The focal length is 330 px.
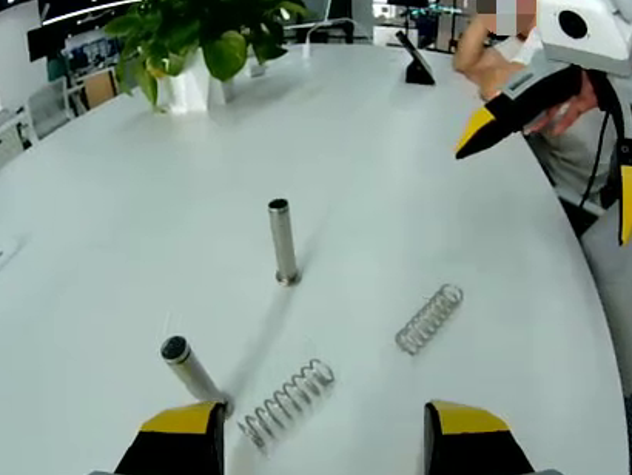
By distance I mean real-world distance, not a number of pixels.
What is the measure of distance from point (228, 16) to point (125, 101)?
1.960ft

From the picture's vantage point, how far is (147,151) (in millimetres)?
422

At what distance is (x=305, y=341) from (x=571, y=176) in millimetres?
913

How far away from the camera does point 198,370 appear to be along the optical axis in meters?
0.115

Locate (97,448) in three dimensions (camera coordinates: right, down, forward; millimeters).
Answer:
(-117, 109, 117)

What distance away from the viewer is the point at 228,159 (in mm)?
368

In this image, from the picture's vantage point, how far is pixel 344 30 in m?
1.562

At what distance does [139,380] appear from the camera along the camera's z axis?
0.153m

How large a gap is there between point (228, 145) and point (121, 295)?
0.255 metres

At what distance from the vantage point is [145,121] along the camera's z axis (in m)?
0.569

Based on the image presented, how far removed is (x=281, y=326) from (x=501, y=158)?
1.146 feet

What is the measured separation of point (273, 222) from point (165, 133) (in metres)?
0.410

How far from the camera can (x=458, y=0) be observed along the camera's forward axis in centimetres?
360.3

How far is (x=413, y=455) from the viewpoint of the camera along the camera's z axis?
0.120 meters

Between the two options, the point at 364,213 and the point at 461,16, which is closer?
the point at 364,213

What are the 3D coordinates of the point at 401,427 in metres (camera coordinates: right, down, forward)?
(0.041, 0.089, 0.131)

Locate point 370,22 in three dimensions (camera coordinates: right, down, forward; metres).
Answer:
(0.931, -3.738, 4.712)

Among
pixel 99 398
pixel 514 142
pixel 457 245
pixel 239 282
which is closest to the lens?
pixel 99 398

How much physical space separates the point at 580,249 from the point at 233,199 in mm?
324

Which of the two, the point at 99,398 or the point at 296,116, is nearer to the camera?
the point at 99,398

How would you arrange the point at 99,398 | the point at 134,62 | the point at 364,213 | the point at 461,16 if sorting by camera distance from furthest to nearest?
the point at 461,16
the point at 134,62
the point at 364,213
the point at 99,398

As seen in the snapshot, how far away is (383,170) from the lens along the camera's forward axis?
0.327 meters

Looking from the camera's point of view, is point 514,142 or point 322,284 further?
point 514,142
